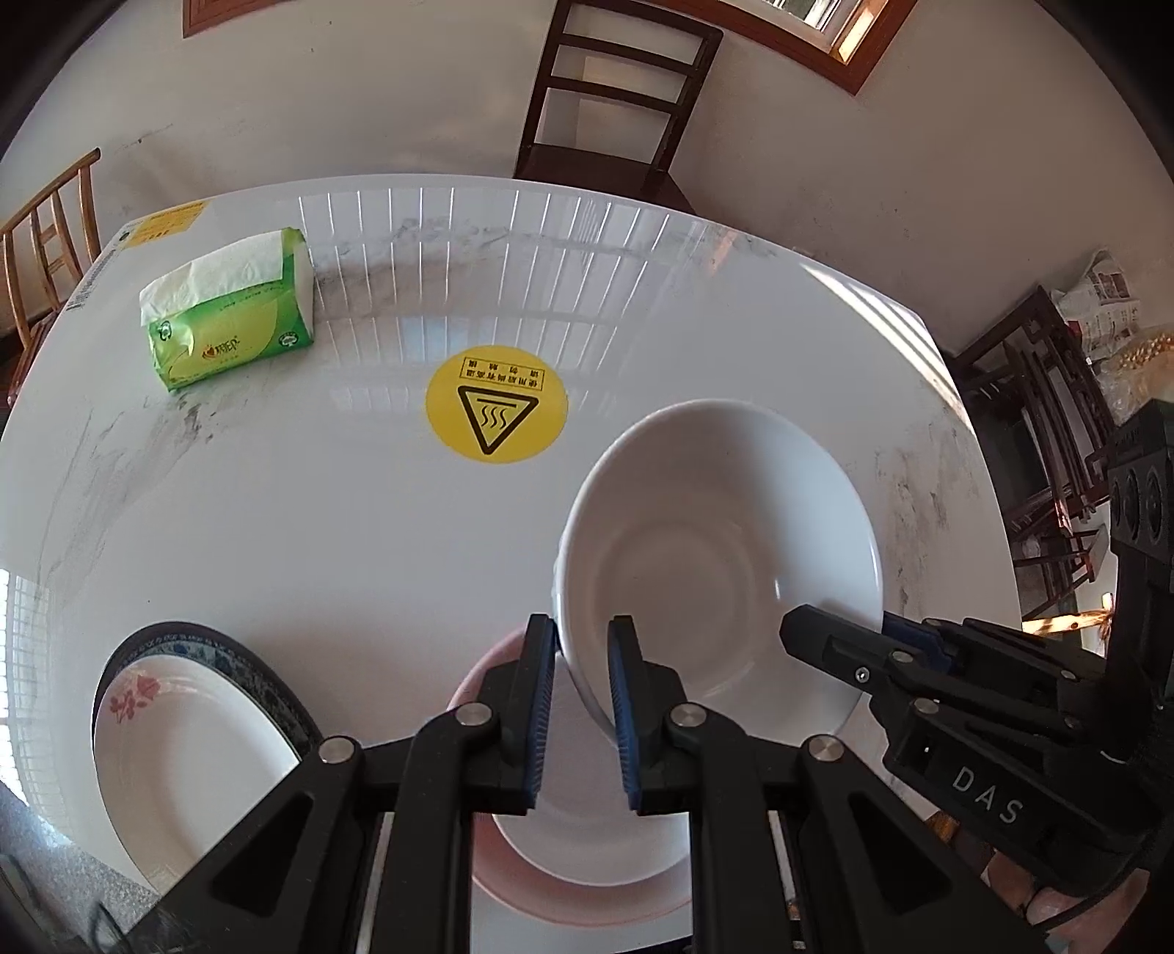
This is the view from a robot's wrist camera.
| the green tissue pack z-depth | 22 centimeters |
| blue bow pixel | Can't see any blue bow |
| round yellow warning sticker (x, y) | (496,402) |
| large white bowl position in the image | (723,544) |
